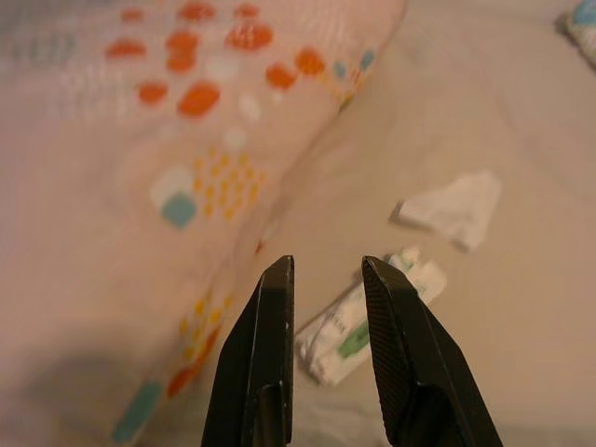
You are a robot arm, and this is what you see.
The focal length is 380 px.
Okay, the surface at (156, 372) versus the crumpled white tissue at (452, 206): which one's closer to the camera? Pretty sure it's the surface at (156, 372).
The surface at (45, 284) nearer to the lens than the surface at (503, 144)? Yep.
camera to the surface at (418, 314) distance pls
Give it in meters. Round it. Roughly 0.08 m from the viewpoint.
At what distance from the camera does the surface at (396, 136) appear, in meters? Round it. Estimated at 0.43 m.
